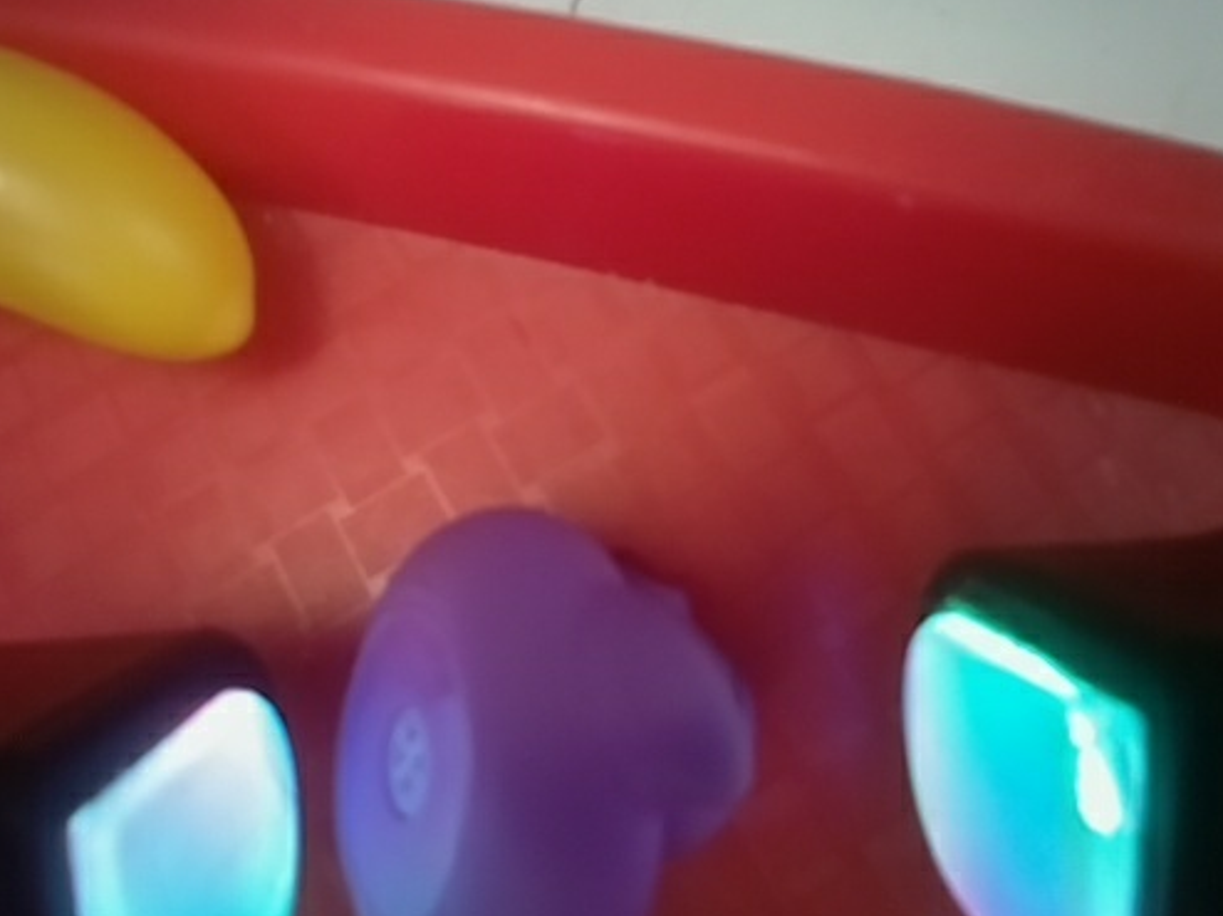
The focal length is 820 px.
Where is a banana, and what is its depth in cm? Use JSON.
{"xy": [13, 189], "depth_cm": 6.1}
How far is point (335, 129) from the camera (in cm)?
7.2
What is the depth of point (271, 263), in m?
0.081
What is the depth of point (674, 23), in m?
0.090
